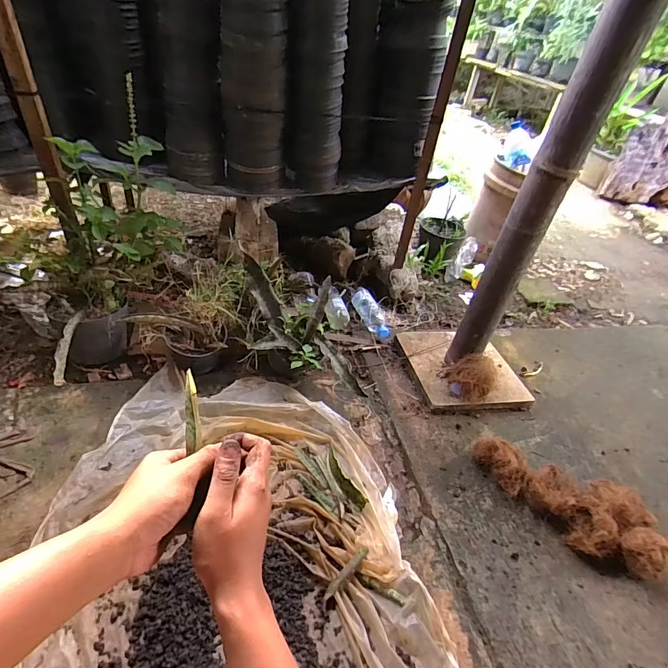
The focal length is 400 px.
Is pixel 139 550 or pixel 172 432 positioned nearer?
pixel 139 550

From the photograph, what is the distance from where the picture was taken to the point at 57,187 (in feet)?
3.343

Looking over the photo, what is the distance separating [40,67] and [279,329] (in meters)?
0.955

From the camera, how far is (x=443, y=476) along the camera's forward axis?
0.896 m

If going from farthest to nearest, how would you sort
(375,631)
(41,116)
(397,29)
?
(397,29), (41,116), (375,631)

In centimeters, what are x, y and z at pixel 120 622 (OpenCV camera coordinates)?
(-32.4, 43.8, 56.0)

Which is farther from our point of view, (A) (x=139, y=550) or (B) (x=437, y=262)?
(B) (x=437, y=262)

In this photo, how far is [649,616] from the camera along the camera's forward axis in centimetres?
73.6

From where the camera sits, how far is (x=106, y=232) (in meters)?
0.896

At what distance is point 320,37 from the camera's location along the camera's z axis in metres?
0.970

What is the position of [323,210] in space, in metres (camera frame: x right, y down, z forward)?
(-0.046, -0.465, 1.554)

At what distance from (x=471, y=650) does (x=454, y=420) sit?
0.506 metres

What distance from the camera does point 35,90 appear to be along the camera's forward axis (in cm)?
92.3

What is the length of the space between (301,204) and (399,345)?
2.291 ft

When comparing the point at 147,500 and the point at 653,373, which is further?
the point at 653,373

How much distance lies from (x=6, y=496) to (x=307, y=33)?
1171 millimetres

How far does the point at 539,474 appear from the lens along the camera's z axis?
0.879 m

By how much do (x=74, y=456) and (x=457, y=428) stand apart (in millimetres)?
879

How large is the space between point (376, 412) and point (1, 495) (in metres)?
0.797

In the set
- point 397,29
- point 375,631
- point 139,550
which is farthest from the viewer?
point 397,29

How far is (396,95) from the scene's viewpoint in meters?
1.220

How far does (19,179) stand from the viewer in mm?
1582

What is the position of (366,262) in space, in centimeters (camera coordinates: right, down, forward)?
(11.7, -26.0, 152.6)
